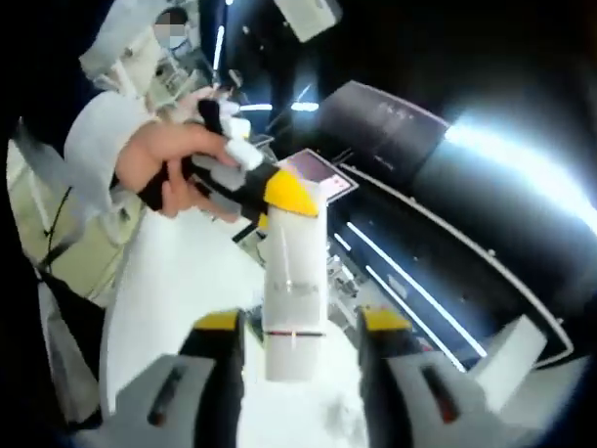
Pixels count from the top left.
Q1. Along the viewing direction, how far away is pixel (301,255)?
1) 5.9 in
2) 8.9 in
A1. 1

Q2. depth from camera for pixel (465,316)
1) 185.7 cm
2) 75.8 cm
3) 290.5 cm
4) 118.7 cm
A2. 3

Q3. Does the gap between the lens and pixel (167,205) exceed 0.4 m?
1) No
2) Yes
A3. 1

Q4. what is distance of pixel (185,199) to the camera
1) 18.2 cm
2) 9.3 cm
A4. 1

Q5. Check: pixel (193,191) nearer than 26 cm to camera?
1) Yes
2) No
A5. 1

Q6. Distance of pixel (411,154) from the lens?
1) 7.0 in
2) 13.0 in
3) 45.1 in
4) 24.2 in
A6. 4

